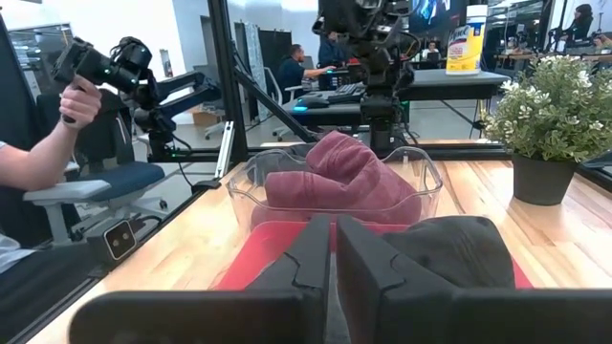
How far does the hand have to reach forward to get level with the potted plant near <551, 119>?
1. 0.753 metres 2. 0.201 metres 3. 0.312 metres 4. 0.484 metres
3. 0.312 metres

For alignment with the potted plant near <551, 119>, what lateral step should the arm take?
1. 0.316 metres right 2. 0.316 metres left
1. 0.316 metres right

